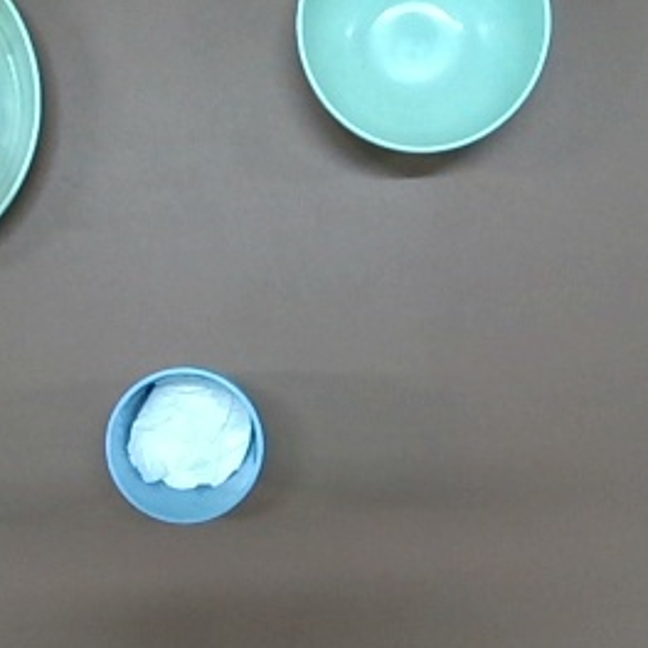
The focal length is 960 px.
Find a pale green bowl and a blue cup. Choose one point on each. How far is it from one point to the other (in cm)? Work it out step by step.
Pale green bowl: pixel (422, 1), depth ≈ 53.6 cm
Blue cup: pixel (171, 506), depth ≈ 55.4 cm
Offset in the image plane ≈ 32.0 cm
Depth offset = 55.4 − 53.6 = 1.8 cm
Total distance = √(offset in the image plane² + depth offset²) = √(32.0² + 1.8²) = 32.1 cm
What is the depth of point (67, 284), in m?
0.567
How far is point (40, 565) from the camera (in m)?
0.585
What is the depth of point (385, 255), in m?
0.566
